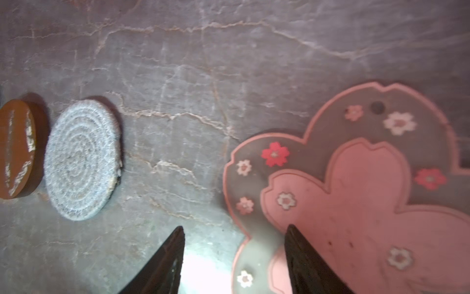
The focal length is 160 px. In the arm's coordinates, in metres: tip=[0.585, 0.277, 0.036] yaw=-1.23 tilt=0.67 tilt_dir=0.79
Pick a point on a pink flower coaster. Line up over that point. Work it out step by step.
Pink flower coaster: pixel (356, 199)
Where the gripper would land: (239, 229)
Gap right in the picture ≈ 0.065 m
Gap up in the picture ≈ 0.022 m
Picture right, in the arm's axes = (cos(yaw), sin(yaw)) = (cos(-1.23), sin(-1.23)) = (0.334, -0.942)
Picture up, in the arm's axes = (-sin(yaw), cos(yaw)) = (0.942, 0.334)
Move = gap right × picture right + gap up × picture up = 0.065 × (0.334, -0.942) + 0.022 × (0.942, 0.334) = (0.042, -0.054) m
Goal = tip + move = (0.585, 0.277) + (0.042, -0.054) = (0.627, 0.223) m
Length of the move = √(0.042² + (-0.054)²) = 0.068 m
Lined up before moving (within 0.02 m)? 0.068 ≥ 0.02, so no
